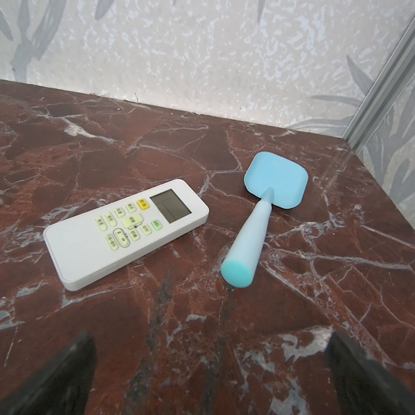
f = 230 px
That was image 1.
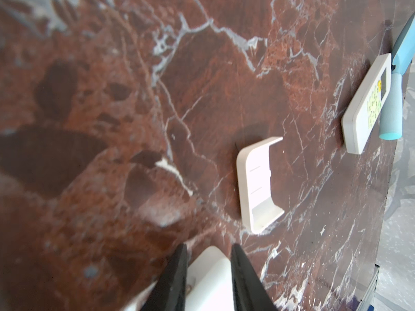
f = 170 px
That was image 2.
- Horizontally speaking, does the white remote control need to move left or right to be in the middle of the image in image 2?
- left
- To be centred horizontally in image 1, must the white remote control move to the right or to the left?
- right
